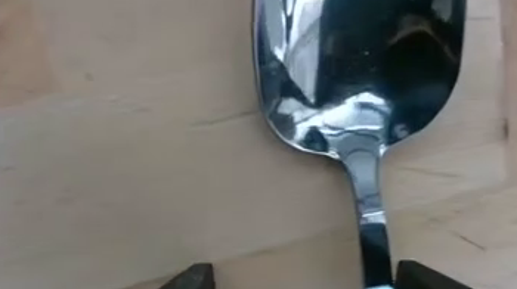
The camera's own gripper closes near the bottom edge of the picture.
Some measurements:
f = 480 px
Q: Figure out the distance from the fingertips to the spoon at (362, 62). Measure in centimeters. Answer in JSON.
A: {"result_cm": 4.9}
